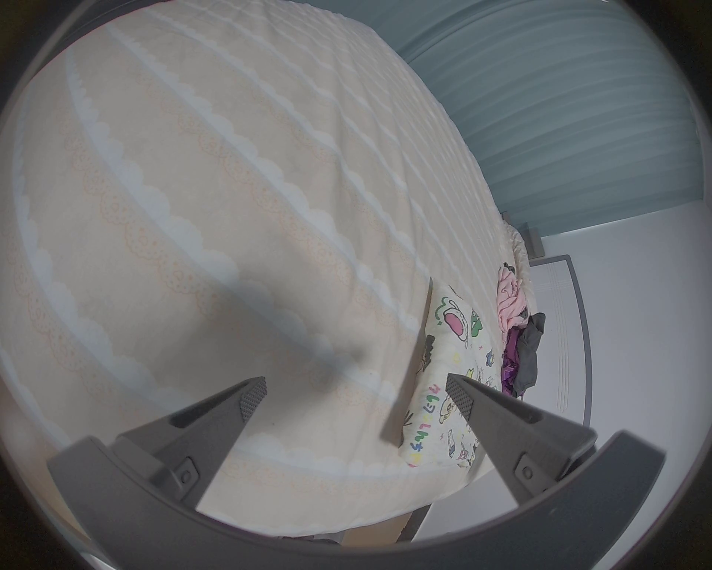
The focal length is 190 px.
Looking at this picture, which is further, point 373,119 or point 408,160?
point 408,160

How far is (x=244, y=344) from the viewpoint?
10.1 centimetres

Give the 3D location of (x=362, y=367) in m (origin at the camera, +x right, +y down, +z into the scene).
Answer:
(0.007, 0.069, 0.154)

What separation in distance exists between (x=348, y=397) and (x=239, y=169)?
18.9 centimetres

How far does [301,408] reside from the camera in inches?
4.49

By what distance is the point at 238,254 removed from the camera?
0.11 m

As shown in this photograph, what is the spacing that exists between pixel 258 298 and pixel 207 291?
0.03 meters

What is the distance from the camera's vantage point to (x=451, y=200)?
37.7 cm

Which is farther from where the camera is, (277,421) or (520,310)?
(520,310)

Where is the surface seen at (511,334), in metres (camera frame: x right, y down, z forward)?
(0.554, 0.173, 0.552)

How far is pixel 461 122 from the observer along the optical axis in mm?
897

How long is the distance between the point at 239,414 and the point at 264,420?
0.04m

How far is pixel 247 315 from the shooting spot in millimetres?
106

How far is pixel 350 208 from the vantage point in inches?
6.82

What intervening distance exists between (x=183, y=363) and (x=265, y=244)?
0.09 metres

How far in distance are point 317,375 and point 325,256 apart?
89 mm

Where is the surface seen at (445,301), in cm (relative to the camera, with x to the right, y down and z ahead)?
(10.6, 1.9, 21.2)

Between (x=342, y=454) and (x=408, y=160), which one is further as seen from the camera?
(x=408, y=160)

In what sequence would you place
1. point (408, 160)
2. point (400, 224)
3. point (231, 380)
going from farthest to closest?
point (408, 160), point (400, 224), point (231, 380)

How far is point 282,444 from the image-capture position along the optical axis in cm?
9.9

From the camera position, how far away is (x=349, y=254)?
0.538 ft

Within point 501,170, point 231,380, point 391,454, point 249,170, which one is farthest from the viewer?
point 501,170

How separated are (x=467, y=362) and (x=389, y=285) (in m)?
0.13
